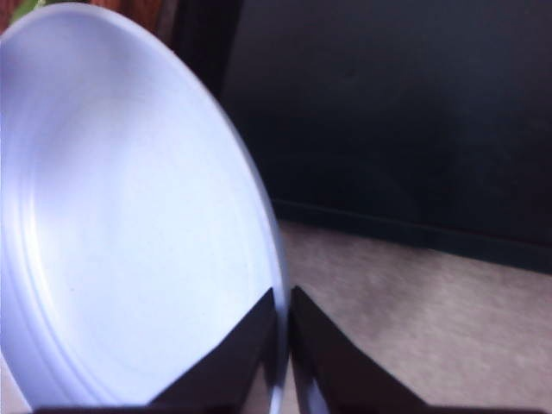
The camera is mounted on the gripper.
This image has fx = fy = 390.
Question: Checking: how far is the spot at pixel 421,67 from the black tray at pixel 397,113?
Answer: It comes to 2.4 centimeters.

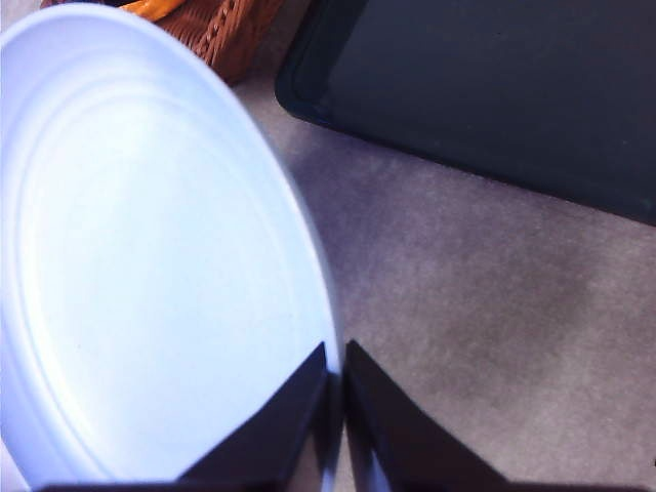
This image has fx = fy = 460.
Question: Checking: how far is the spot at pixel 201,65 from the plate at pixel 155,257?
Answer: It comes to 8.0 centimeters.

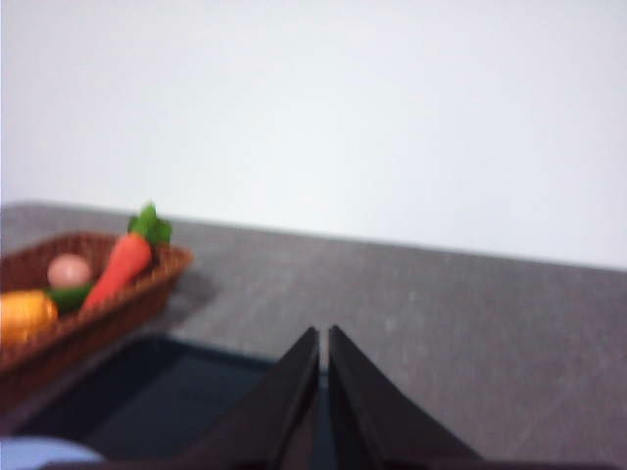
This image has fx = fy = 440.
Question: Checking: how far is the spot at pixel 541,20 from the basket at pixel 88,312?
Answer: It comes to 64.7 centimeters.

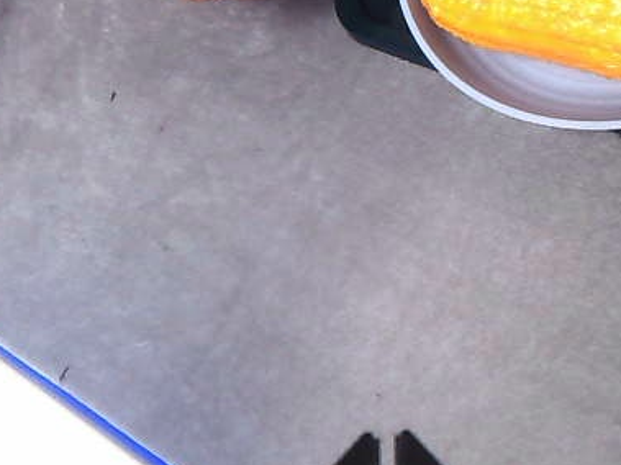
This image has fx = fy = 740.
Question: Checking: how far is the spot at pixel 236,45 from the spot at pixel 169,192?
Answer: It comes to 8.9 centimeters.

